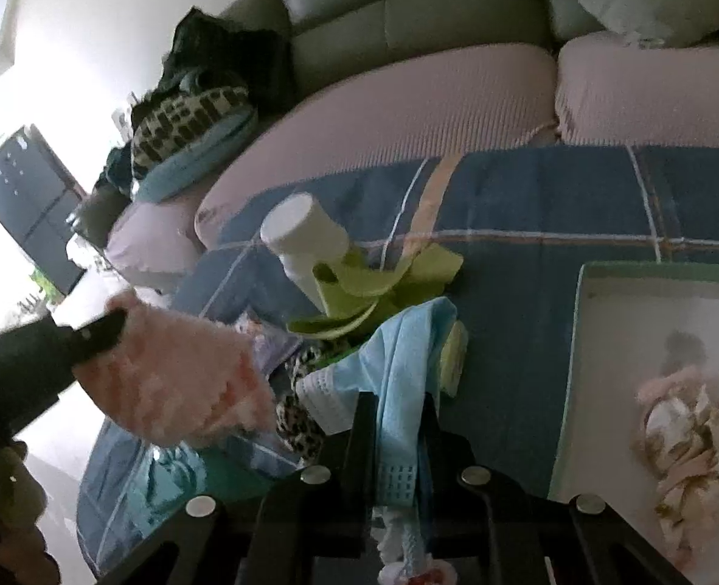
(1) Is the point near (305, 235) less than 20 centimeters away from where the picture was taken?
Solution: no
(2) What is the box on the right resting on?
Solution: The box is resting on the dark blue striped cloth.
(3) Of the two, the point near (688, 442) and the folded lime-green cloth near (384, 290), which is closest to the camera?
Solution: the point near (688, 442)
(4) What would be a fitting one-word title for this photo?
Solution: Sorting
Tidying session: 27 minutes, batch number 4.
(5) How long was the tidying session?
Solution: 27 minutes
(6) In this picture, how far from the camera is the light blue disposable face mask near (408, 357), in cm?
Solution: 11.2 centimeters
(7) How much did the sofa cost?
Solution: The photo can't show that.
(8) In the actual world, the light blue disposable face mask near (408, 357) is how far from the point near (305, 235), in cm?
Solution: 17.0 centimeters
